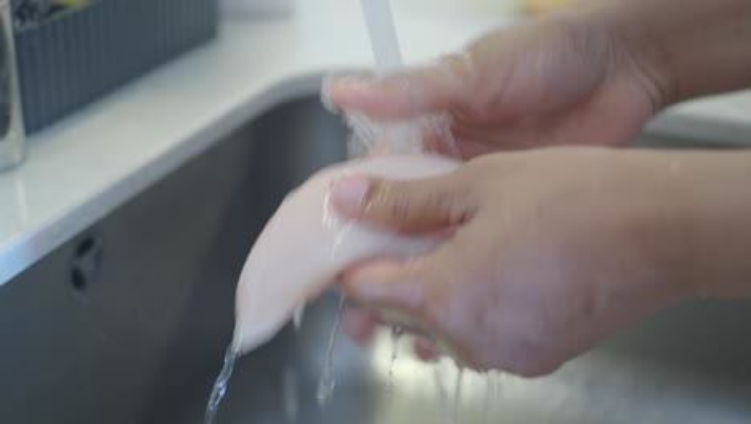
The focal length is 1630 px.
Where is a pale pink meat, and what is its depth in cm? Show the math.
Location: (318, 246)
Edge pixels: (233, 341), (437, 156)
Size in pixels = √((437 - 233)² + (341 - 156)²) = 275 px
True size ≈ 12.5 cm
Depth = focal length · true size / size in pixels = 1630 · 12.5 / 275 = 74.1 cm
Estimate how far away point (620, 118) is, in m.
0.880
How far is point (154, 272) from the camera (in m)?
0.935
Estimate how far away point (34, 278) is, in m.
0.826
